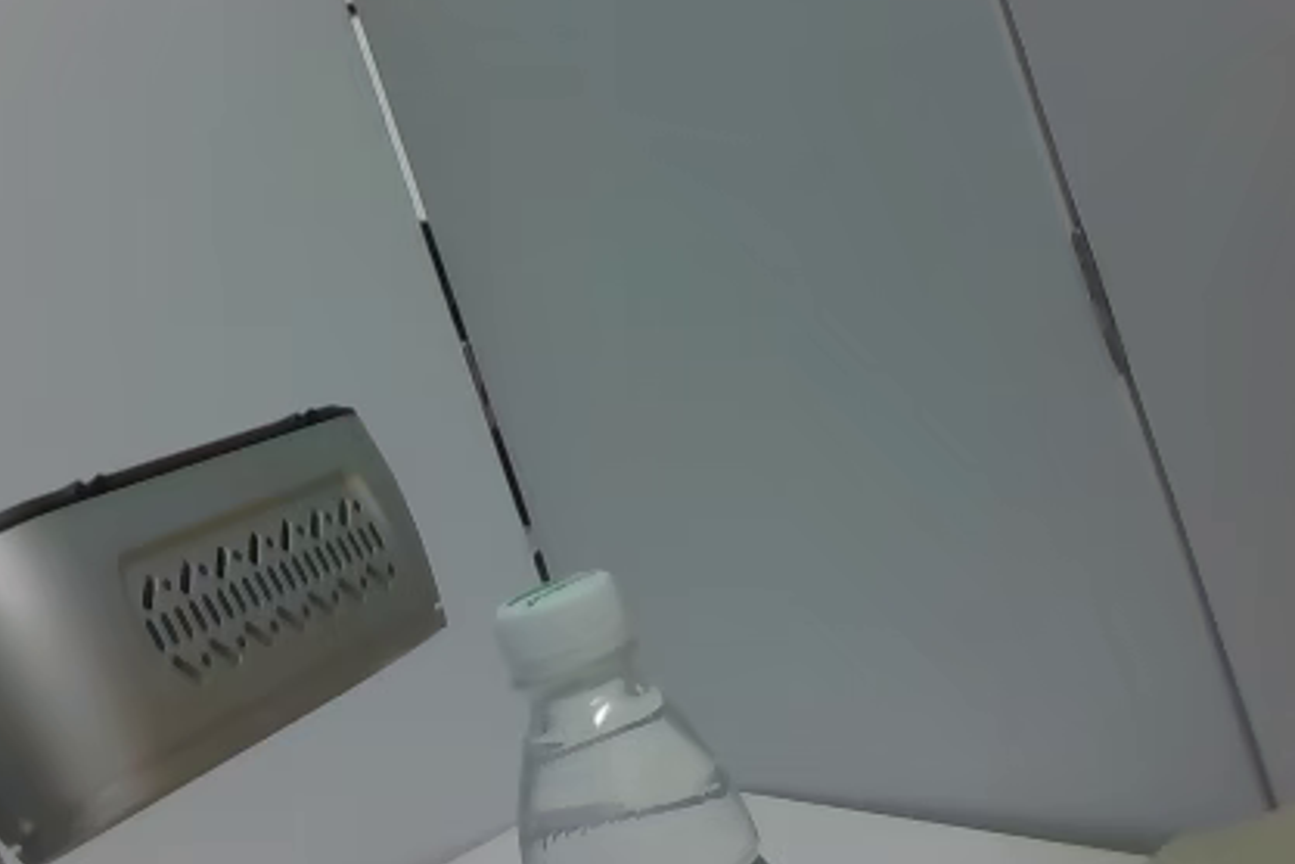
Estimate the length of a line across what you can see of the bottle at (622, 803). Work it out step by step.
Physical size ≈ 5.2 cm
Endpoints: (520, 835), (722, 773)
Apparent size = √((722 − 520)² + (835 − 773)²) = 211 px
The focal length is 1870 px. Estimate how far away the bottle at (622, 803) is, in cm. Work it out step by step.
Distance = focal length × physical size / apparent size = 1870 × 5.2 / 211 = 46.1 cm
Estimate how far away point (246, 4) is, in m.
0.90
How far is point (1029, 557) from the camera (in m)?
0.65
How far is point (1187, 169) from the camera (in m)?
0.55
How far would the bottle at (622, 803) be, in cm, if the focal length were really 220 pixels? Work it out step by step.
Distance = focal length × physical size / apparent size = 220 × 5.2 / 211 = 5.4 cm
